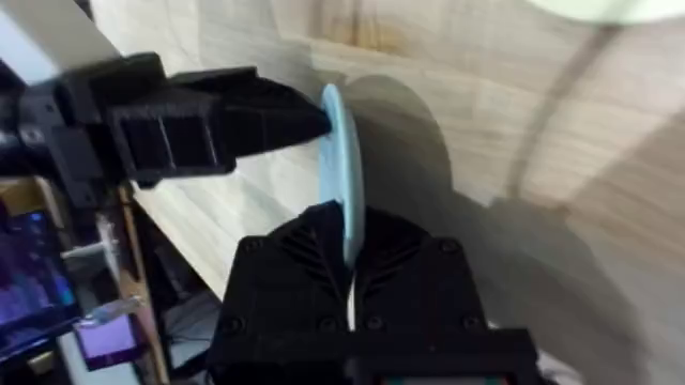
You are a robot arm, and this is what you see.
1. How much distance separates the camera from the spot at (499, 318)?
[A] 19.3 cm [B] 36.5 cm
A
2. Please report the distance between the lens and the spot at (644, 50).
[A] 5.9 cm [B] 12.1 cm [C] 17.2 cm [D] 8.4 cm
B
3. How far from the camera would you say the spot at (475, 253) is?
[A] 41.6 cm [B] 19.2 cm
B
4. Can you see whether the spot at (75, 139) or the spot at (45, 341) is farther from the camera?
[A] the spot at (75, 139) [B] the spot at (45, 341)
B
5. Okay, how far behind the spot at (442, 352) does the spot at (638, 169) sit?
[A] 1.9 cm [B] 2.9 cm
B
